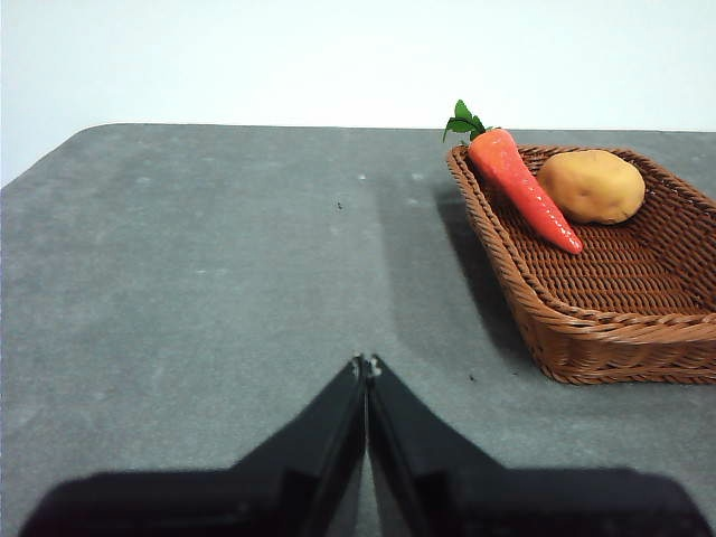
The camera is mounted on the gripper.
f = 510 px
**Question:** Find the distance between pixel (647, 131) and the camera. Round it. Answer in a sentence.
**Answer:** Pixel (647, 131) appears at a camera distance of 0.78 metres.

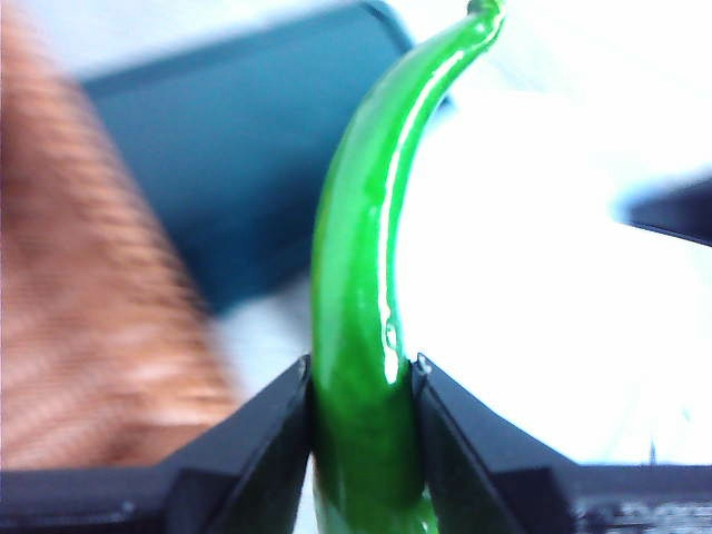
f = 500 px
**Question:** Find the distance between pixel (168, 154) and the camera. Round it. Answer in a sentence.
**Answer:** Pixel (168, 154) appears at a camera distance of 0.30 metres.

